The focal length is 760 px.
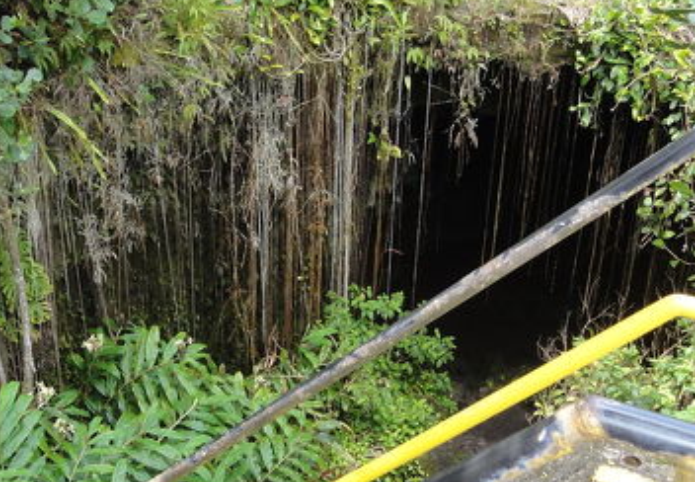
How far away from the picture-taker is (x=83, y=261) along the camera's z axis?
4.37 meters

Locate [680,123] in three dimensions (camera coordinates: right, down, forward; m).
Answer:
(2.35, -0.84, 5.62)

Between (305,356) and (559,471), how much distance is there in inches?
162

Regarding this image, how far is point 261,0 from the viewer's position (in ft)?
15.1

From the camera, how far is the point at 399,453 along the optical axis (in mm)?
1452

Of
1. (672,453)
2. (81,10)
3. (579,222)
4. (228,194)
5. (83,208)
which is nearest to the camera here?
(672,453)

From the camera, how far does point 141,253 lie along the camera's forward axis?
4.75 meters

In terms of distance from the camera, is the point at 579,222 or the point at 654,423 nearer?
the point at 654,423

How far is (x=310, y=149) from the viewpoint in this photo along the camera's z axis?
217 inches

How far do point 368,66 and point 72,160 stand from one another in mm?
2517

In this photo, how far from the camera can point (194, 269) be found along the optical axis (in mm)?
5181

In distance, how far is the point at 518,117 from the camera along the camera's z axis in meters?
6.83

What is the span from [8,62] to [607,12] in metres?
4.25

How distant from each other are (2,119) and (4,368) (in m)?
1.52

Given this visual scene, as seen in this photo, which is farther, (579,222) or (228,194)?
(228,194)

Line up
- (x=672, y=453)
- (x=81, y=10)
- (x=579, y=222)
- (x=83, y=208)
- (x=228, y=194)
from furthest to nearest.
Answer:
(x=228, y=194)
(x=83, y=208)
(x=81, y=10)
(x=579, y=222)
(x=672, y=453)

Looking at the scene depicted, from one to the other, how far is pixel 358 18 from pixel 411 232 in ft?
8.37

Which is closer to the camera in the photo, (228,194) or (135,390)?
(135,390)

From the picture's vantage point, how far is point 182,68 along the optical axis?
409cm

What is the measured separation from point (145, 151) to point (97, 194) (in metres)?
0.40

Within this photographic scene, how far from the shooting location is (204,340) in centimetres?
543

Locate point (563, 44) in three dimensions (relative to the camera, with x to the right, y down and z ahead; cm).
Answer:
(167, -153, 608)

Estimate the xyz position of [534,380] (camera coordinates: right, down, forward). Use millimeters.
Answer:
(316, 238, 1332)
